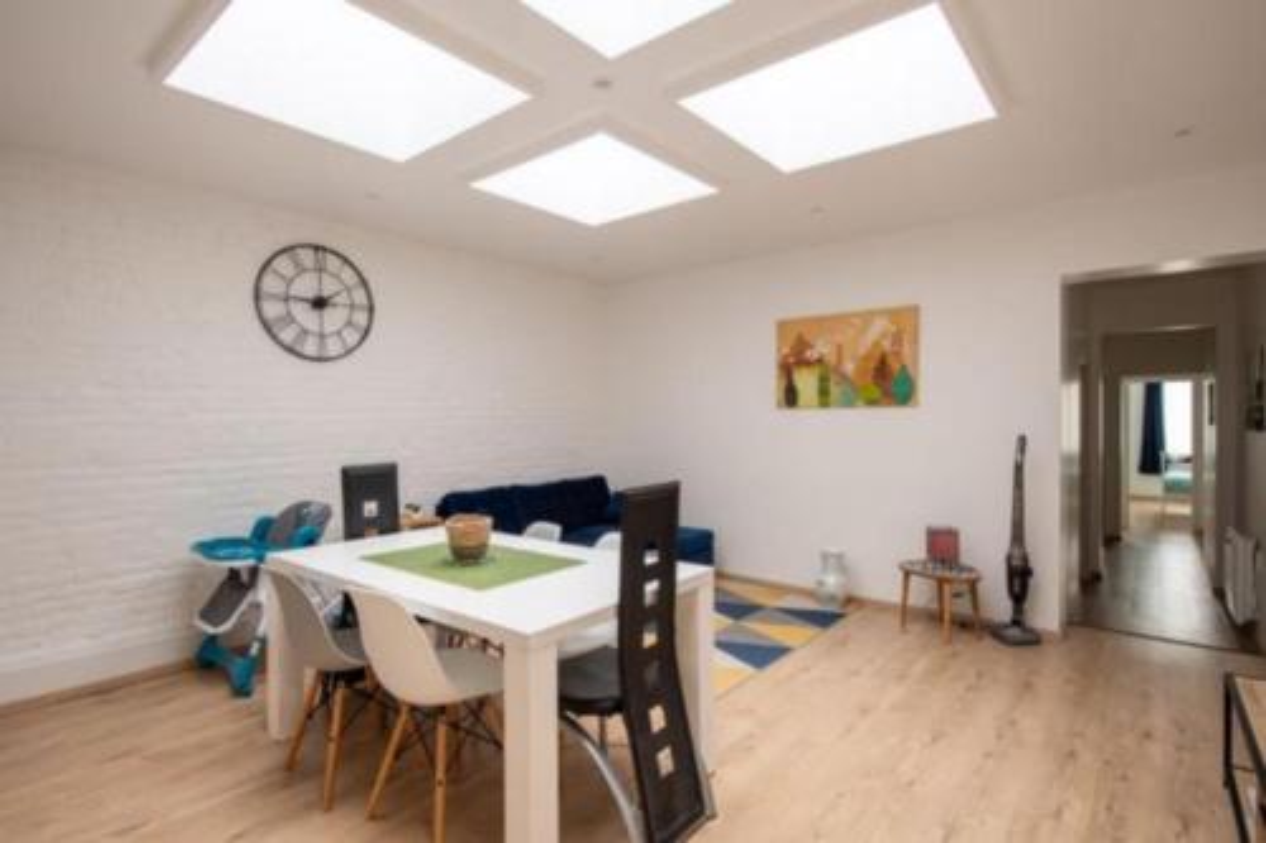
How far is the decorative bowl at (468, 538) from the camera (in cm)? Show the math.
Edges: (468, 513), (468, 563)
Physical span ≈ 19.3 cm
Apparent span = 563 - 513 = 50 px
Focal length ≈ 650 px
Depth = focal length × physical span / apparent span = 650 × 19.3 / 50 = 250.9 cm
